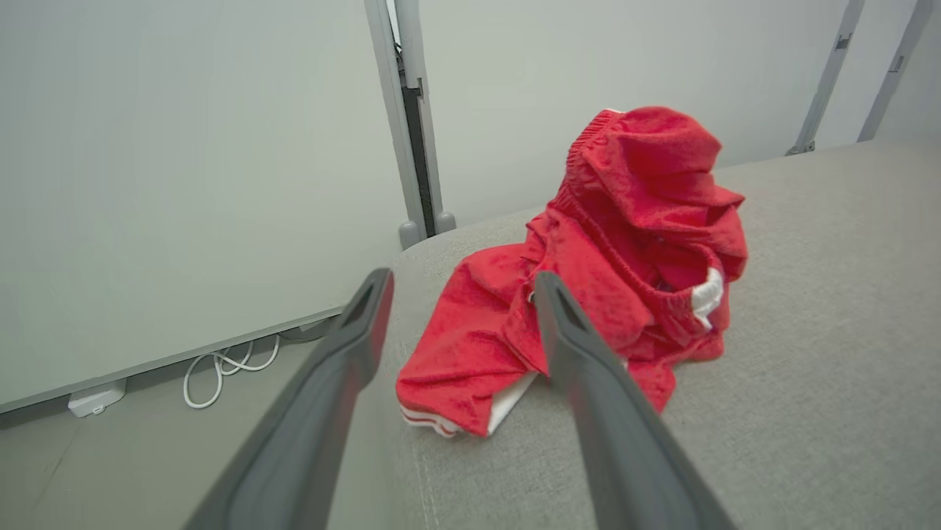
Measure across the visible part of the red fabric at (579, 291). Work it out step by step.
Physical size ≈ 13.4 cm
Edge pixels: (525, 241), (674, 379)
Apparent size = √((674 − 525)² + (379 − 241)²) = 203 px
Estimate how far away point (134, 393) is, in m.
0.73
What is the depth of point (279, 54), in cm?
51.3
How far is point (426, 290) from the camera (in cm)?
37.6
